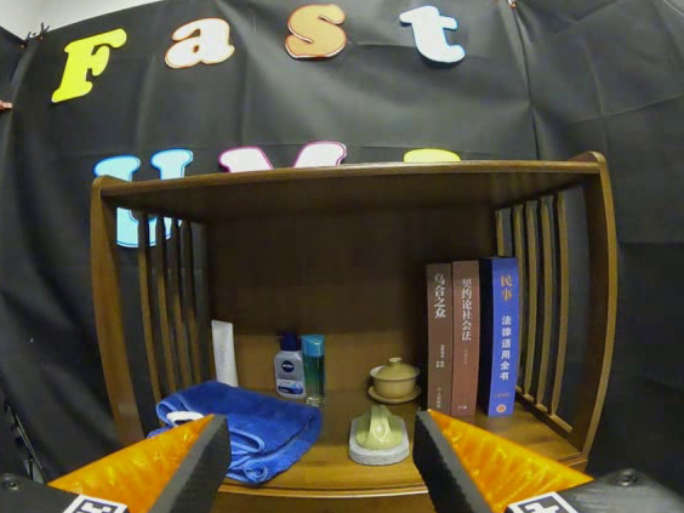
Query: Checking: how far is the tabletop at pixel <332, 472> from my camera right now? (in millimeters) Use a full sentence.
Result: The estimated depth of the tabletop at pixel <332, 472> from the camera is 406 mm.
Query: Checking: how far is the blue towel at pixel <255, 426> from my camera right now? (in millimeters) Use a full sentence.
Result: The estimated depth of the blue towel at pixel <255, 426> from the camera is 431 mm.
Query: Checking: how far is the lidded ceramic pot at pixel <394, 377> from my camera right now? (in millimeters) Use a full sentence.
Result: The estimated depth of the lidded ceramic pot at pixel <394, 377> from the camera is 611 mm.
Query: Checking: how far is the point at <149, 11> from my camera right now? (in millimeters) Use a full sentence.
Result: The estimated depth of the point at <149, 11> from the camera is 1124 mm.
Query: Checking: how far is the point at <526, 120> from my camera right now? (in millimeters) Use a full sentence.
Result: The estimated depth of the point at <526, 120> from the camera is 1147 mm.
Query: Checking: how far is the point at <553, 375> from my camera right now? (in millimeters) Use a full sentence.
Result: The estimated depth of the point at <553, 375> from the camera is 456 mm.
